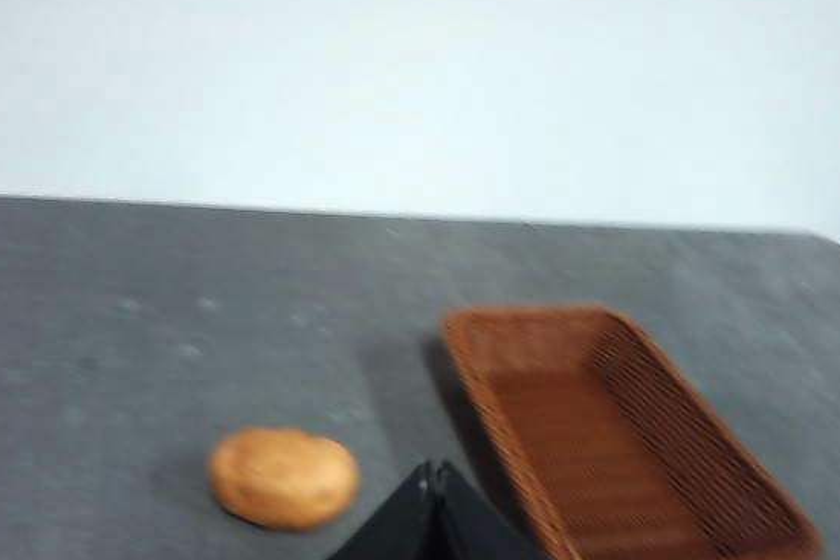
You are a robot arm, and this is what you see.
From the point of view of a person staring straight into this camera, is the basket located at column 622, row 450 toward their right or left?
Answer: Left.
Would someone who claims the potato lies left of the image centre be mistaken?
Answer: No.
